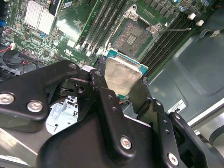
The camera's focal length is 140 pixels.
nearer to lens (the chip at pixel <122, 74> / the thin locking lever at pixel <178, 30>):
The chip
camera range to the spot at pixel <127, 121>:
85 millimetres
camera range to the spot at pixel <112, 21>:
244 millimetres
